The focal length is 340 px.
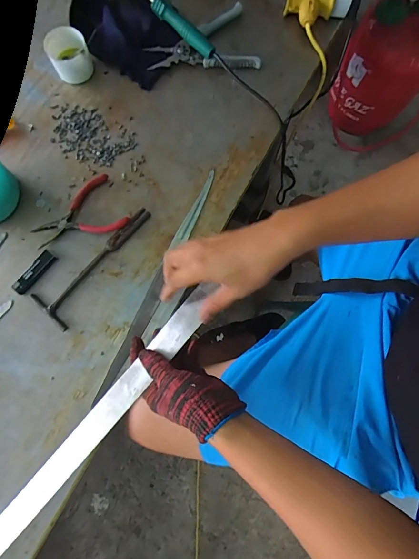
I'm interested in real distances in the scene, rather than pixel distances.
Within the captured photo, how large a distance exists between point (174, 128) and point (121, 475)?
112.7 cm

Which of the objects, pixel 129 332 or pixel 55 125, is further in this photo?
pixel 55 125

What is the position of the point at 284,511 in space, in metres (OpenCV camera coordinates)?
(0.073, 0.224, 0.331)

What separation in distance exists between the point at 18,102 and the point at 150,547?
4.358 ft

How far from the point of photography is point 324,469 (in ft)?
1.165

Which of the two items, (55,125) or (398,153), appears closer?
(55,125)

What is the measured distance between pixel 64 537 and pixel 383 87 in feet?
6.063

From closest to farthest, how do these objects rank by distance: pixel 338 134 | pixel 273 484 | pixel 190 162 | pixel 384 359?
pixel 273 484, pixel 384 359, pixel 190 162, pixel 338 134

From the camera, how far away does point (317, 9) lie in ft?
1.954

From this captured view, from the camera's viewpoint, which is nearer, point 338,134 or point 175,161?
point 175,161

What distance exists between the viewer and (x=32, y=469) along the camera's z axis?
0.484 m

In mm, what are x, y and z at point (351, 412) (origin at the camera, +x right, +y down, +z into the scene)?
(180, 168, 434)

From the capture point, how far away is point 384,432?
0.409m

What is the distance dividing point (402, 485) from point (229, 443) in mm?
230

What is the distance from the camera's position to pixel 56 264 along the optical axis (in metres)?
0.542

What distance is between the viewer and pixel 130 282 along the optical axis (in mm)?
541

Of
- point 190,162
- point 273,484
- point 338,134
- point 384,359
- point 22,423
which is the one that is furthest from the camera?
point 338,134

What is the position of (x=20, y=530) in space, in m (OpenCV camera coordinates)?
(-0.247, 0.328, 0.447)

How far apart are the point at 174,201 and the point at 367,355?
1.206ft

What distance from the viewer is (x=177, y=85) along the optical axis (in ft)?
1.975

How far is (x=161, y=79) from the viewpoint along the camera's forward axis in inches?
23.62

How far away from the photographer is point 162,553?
1.138 metres

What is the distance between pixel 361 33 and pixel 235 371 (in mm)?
1201
